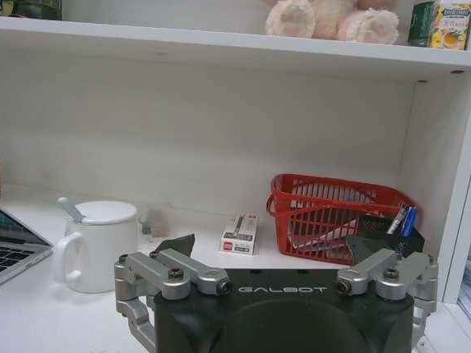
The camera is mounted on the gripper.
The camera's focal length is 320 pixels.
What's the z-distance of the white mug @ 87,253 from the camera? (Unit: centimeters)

38.4 centimeters

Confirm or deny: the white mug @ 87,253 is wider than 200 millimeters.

no

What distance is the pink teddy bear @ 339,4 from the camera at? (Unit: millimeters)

505 millimeters

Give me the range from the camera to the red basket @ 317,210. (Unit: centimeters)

51.7 centimeters

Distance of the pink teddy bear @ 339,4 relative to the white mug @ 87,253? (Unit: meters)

0.505 meters

